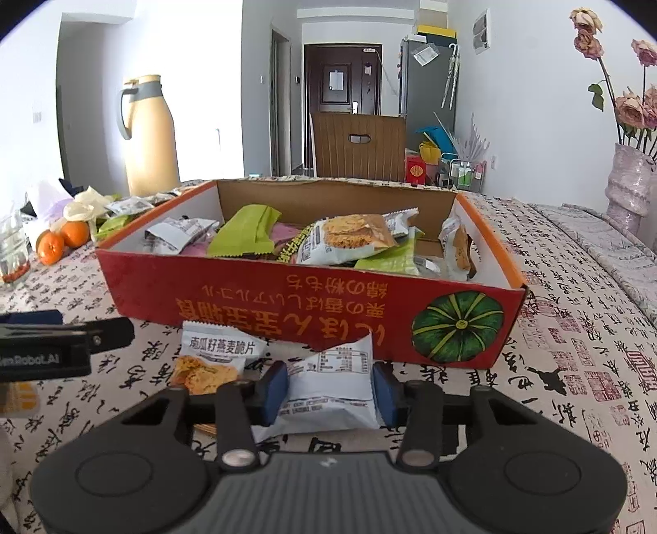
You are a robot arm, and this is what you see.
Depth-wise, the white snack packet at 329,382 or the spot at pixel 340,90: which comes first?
In the comparison between the white snack packet at 329,382 and the spot at pixel 340,90, the closer to the camera is the white snack packet at 329,382.

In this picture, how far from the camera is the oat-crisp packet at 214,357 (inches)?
The distance from the camera to the oat-crisp packet at 214,357 is 6.8 in.

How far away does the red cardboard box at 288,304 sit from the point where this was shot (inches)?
The estimated depth of the red cardboard box at 288,304 from the camera is 7.4 in.

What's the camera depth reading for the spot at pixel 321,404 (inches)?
Relative to the camera, the spot at pixel 321,404 sits at a depth of 4.9 in.

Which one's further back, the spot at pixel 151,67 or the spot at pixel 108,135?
Seen from the camera, of the spot at pixel 151,67 and the spot at pixel 108,135 the further one is the spot at pixel 108,135.

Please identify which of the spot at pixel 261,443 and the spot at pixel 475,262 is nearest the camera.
Out of the spot at pixel 261,443 and the spot at pixel 475,262, closest to the camera is the spot at pixel 261,443.

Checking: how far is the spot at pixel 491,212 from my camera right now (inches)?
The range from the camera to the spot at pixel 491,212 is 20.5 in.

